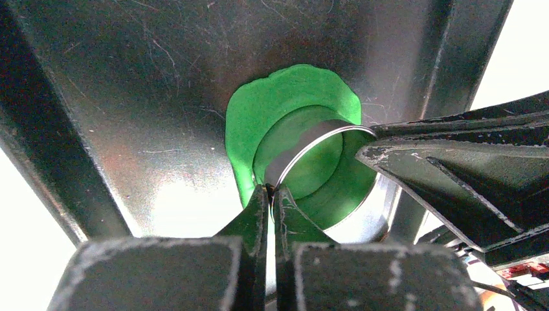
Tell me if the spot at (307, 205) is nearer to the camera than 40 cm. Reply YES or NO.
YES
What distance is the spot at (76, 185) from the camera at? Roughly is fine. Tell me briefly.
Relative to the camera, the spot at (76, 185) sits at a depth of 12 cm.
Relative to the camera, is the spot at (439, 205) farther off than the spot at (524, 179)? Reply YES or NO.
YES
